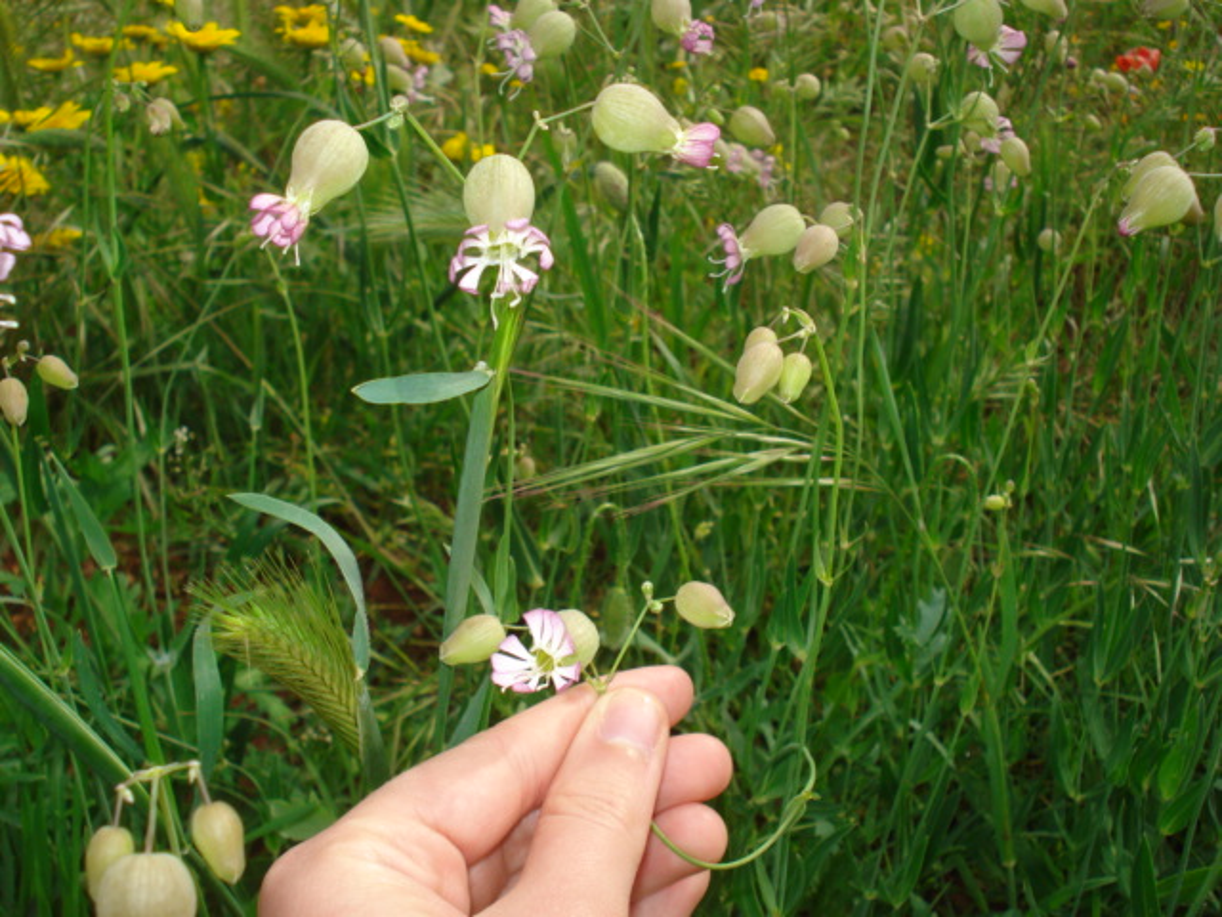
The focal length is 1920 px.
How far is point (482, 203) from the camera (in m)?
0.332
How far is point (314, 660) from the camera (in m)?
0.334
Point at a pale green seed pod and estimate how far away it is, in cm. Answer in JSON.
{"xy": [327, 163], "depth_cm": 33.9}
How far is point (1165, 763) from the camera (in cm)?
38.8
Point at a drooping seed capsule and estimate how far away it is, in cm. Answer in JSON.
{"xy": [220, 839], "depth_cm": 30.9}
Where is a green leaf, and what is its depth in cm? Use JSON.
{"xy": [207, 698], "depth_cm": 35.4}
